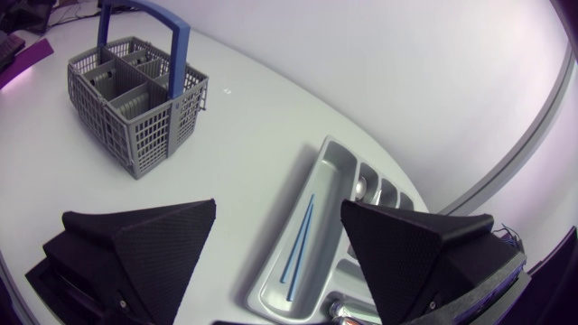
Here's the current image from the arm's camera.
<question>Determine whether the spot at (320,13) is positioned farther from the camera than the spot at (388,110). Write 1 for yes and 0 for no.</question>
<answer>0</answer>
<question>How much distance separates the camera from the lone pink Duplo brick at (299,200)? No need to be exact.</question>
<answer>I don't see any lone pink Duplo brick in this image.</answer>
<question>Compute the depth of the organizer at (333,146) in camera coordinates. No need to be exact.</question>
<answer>43 centimeters.</answer>
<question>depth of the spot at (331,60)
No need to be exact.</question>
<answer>Roughly 61 centimeters.</answer>
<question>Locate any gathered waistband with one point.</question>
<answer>I can't find the gathered waistband in this picture.</answer>
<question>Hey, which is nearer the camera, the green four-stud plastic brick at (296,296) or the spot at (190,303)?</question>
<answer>I can't find the green four-stud plastic brick in this picture.</answer>
